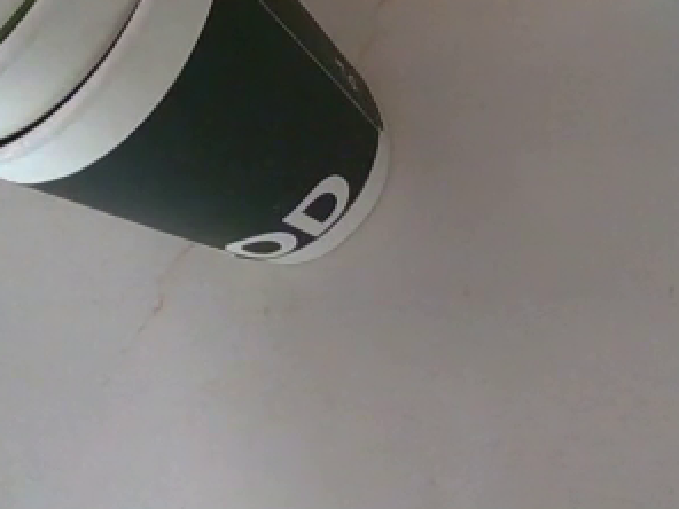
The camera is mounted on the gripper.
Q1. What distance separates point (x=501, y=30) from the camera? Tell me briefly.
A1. The camera sees point (x=501, y=30) at a depth of 0.255 meters.

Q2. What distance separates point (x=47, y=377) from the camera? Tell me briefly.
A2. The camera sees point (x=47, y=377) at a depth of 0.311 meters.

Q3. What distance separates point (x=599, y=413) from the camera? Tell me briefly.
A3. The camera sees point (x=599, y=413) at a depth of 0.207 meters.

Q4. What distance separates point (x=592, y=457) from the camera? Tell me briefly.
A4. The camera sees point (x=592, y=457) at a depth of 0.205 meters.

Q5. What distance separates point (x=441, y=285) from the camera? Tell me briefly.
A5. The camera sees point (x=441, y=285) at a depth of 0.240 meters.

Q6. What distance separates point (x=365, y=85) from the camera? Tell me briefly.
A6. The camera sees point (x=365, y=85) at a depth of 0.257 meters.

